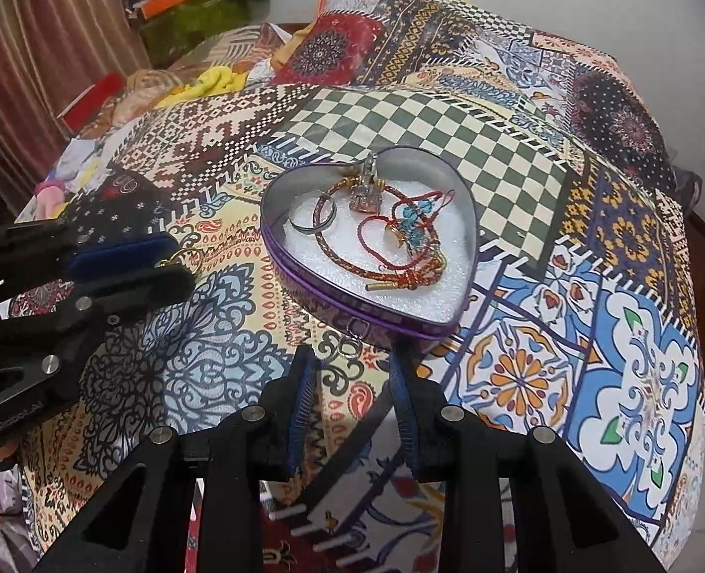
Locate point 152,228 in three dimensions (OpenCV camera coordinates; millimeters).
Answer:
(-130, -37, 168)

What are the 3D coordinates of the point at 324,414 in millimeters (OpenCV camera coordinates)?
(-11, 51, 115)

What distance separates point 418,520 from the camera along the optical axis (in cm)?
8.8

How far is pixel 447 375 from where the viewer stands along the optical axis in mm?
128

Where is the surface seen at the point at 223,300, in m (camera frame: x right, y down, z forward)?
(-0.061, 0.007, 0.138)

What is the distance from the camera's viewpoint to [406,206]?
144 millimetres

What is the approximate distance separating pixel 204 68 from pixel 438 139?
94.3 cm

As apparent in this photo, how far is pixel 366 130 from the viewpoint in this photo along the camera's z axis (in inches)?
7.72

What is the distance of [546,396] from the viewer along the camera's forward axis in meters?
0.12

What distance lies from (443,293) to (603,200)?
0.18 meters

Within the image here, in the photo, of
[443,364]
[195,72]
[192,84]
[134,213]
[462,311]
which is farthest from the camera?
[195,72]

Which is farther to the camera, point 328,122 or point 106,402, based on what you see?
point 328,122

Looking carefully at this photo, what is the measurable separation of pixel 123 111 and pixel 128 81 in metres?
0.21

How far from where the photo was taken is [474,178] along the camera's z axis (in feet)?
0.60

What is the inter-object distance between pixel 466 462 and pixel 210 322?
0.394 feet

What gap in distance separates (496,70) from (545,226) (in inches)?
13.05

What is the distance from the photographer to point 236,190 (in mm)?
192

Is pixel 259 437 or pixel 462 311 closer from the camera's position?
pixel 259 437

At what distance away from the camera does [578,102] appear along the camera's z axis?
0.35 meters

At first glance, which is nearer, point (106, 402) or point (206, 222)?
point (106, 402)

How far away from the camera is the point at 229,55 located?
2.349ft

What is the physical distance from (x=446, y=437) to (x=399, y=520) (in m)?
0.05

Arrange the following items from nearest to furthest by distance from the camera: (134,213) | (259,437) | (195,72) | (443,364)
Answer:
1. (259,437)
2. (443,364)
3. (134,213)
4. (195,72)
